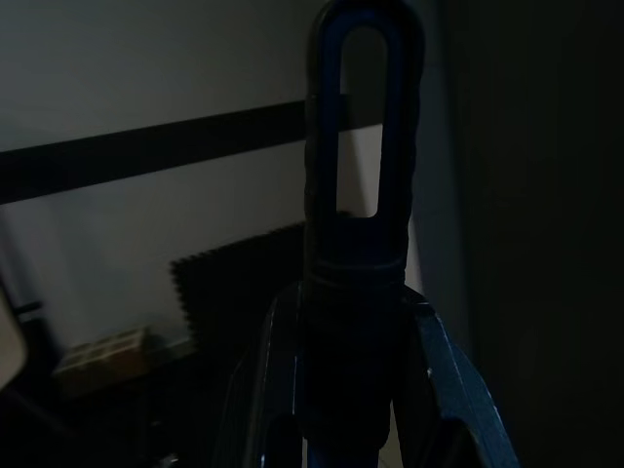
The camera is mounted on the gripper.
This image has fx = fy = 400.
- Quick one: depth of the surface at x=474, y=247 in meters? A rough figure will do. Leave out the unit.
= 0.77
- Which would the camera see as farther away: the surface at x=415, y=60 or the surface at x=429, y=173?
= surface at x=429, y=173
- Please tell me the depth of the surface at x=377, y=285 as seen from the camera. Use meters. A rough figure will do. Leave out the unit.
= 0.07
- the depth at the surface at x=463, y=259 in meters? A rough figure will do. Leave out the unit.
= 0.80
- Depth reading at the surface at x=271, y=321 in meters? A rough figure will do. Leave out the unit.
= 0.08
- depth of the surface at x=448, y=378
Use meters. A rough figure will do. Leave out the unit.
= 0.07
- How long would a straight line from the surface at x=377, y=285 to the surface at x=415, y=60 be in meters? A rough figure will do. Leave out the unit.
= 0.04
